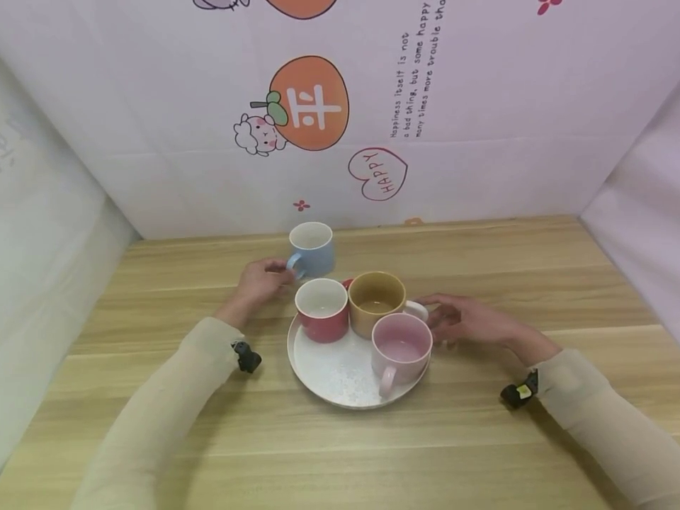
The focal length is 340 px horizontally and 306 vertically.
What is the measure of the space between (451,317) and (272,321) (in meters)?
0.306

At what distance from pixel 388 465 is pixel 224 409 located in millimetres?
247

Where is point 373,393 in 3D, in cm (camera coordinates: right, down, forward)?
(4.8, 22.4, 49.1)

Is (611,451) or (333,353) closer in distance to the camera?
(611,451)

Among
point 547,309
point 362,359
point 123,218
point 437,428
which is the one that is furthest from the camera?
point 123,218

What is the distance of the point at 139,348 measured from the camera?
569 mm

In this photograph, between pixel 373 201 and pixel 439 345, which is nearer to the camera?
pixel 439 345

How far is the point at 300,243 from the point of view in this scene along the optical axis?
623 mm

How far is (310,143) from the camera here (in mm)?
586

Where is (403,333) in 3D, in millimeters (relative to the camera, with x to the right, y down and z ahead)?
(91, 126, 486)

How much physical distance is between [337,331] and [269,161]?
0.358 metres

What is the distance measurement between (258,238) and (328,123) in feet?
1.110

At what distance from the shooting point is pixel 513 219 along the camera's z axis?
769 mm

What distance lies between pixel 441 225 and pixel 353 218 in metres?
0.205

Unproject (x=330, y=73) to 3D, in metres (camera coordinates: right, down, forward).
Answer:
(-0.014, -0.296, 0.491)

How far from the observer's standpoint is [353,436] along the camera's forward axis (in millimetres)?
465

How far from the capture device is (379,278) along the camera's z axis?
51.0 centimetres

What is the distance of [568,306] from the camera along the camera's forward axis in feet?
1.965

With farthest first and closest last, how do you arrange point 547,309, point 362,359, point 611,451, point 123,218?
1. point 123,218
2. point 547,309
3. point 362,359
4. point 611,451

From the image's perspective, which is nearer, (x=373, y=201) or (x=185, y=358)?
(x=185, y=358)

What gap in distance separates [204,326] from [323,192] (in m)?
0.368

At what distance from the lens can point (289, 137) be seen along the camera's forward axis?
574 mm

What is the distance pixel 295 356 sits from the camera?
0.539 m
